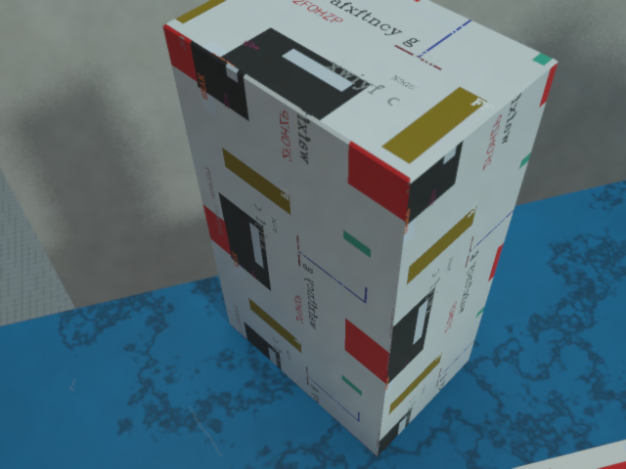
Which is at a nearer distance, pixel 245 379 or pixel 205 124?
pixel 205 124

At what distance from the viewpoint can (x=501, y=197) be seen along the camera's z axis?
21.3 cm

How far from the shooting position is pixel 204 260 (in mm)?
745

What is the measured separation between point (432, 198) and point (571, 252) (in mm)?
204

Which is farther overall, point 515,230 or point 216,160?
point 515,230

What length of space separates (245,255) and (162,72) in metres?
0.340

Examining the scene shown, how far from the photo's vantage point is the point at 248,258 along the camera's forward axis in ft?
0.843

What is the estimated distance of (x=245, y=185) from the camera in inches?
8.71

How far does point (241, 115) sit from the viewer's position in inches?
7.73

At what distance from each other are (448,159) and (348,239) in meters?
0.041

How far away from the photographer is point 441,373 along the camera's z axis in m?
0.284

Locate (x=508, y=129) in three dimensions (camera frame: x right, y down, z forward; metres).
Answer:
(0.053, -0.028, 0.184)

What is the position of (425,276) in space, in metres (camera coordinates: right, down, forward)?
(0.033, 0.012, 0.200)

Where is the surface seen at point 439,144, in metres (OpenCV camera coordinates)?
(0.030, -0.022, 0.163)

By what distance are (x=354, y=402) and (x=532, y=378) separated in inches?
3.56

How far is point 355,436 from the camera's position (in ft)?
0.941

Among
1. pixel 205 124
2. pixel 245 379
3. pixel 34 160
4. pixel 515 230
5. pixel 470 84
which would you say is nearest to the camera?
pixel 470 84

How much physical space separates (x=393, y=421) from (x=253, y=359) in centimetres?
7.6

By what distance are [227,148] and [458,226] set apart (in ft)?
0.248

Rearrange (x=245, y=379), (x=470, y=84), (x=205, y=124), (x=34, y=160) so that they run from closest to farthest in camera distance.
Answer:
(x=470, y=84)
(x=205, y=124)
(x=245, y=379)
(x=34, y=160)

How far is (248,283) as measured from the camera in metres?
0.273

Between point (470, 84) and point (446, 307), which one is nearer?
point (470, 84)

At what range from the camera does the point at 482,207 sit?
0.204m
